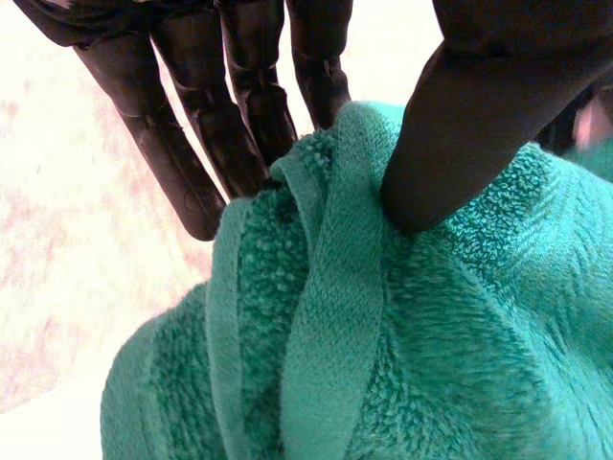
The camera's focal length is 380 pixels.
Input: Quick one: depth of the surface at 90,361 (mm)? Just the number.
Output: 589
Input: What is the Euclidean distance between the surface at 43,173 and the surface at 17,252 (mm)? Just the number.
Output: 117
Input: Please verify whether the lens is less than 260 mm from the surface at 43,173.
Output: no
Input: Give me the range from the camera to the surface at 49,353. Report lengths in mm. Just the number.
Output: 558
